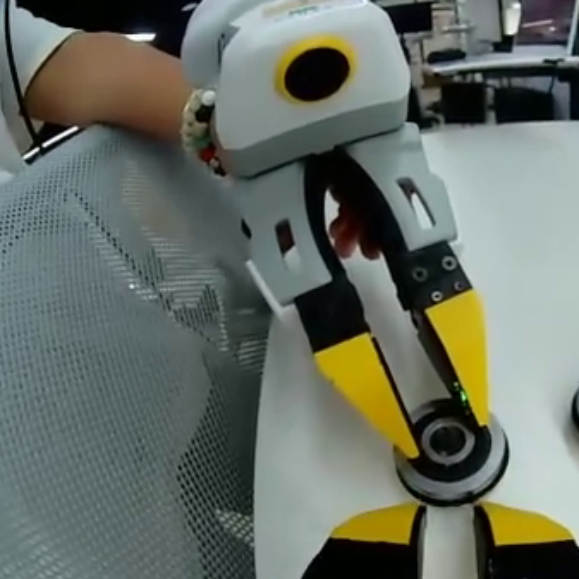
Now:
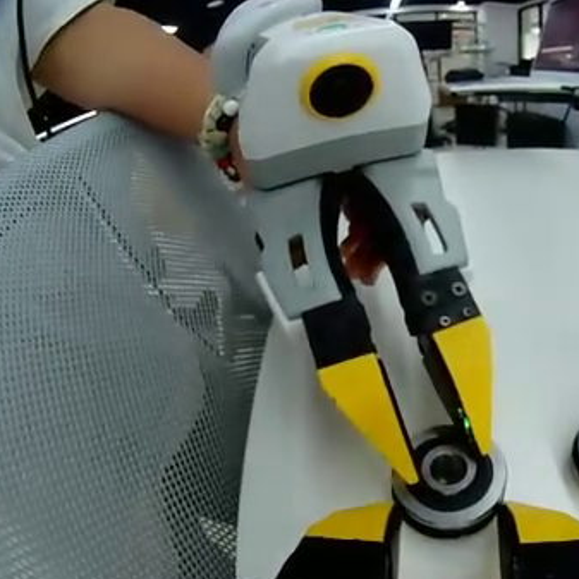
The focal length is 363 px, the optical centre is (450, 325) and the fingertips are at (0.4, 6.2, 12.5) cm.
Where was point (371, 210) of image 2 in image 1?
[358, 190]
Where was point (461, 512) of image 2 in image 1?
[461, 482]
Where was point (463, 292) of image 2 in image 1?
[453, 267]
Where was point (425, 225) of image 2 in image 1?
[411, 200]
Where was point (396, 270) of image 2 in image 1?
[385, 248]
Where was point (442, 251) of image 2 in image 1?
[430, 226]
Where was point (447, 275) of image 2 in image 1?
[437, 250]
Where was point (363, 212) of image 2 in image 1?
[349, 193]
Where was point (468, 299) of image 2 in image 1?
[459, 273]
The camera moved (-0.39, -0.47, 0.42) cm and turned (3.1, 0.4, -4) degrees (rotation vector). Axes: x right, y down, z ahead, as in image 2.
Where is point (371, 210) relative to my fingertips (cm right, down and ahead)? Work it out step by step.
Same point in image 1: (358, 190)
Lens distortion: too large to triangulate
Depth ≈ 14.7 cm
Right of the camera ≈ -3.4 cm
Down from the camera ≈ -4.9 cm
From the fingertips = (right, down, depth) - fingertips = (-3.4, -4.9, 14.7) - (0.4, 6.2, 12.5) = (-3.8, -11.1, 2.2) cm
Between the fingers? no
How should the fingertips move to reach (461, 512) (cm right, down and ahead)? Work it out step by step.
Same point in image 1: (461, 482)
Lens distortion: too large to triangulate
Depth ≈ 11.2 cm
Right of the camera ≈ 0.4 cm
Down from the camera ≈ 6.3 cm
From the fingertips = (right, down, depth) - fingertips = (0.4, 6.3, 11.2) - (0.4, 6.2, 12.5) = (0.0, 0.1, -1.3) cm
Between the fingers? yes
